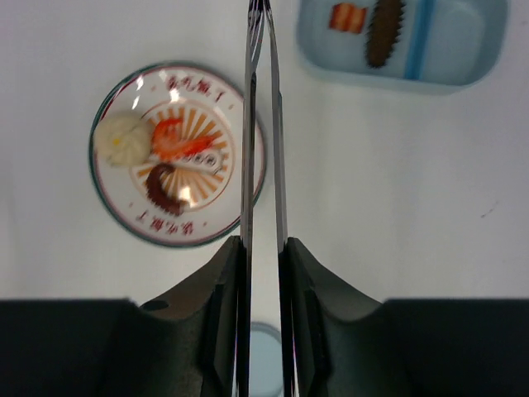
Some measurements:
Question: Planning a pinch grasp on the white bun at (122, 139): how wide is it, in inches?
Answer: About 2 in

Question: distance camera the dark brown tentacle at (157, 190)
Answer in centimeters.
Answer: About 37 cm

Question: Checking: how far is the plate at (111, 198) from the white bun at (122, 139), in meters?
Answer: About 0.08 m

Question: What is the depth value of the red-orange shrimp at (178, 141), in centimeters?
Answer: About 36 cm

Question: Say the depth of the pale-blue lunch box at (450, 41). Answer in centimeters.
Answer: About 32 cm

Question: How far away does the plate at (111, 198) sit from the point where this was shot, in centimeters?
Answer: About 37 cm

